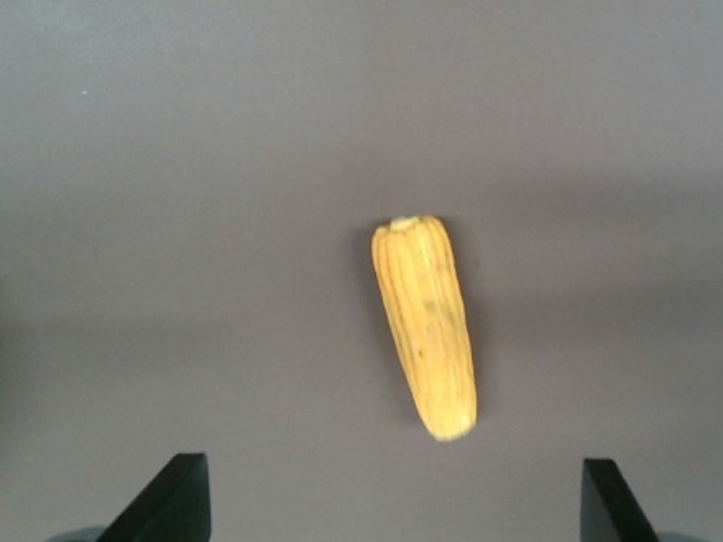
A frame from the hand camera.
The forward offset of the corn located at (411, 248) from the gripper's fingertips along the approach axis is 0.24 m.
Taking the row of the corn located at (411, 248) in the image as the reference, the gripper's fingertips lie below it.
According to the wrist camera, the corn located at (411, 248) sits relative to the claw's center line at 0.03 m up.
